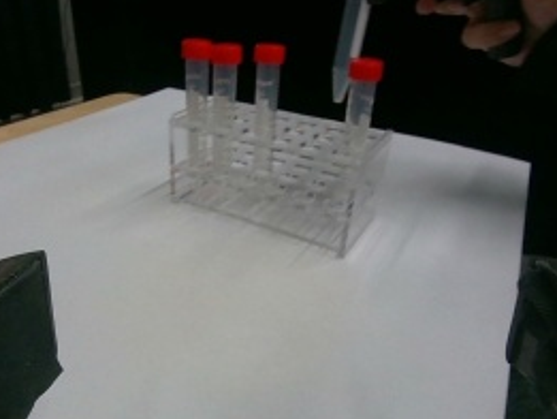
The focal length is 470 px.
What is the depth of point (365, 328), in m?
0.271
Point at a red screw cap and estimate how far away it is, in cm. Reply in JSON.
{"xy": [229, 50], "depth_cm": 31.9}
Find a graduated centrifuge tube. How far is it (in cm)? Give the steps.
Location: (368, 67)
Edge pixels: (350, 152), (368, 57)
Size in pixels = sqrt((368 - 350)**2 + (152 - 57)**2) = 97 px
True size ~ 6.1 cm
Distance = focal length * true size / size in pixels = 470 * 6.1 / 97 = 29.6 cm
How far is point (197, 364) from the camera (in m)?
0.242
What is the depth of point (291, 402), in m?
0.223
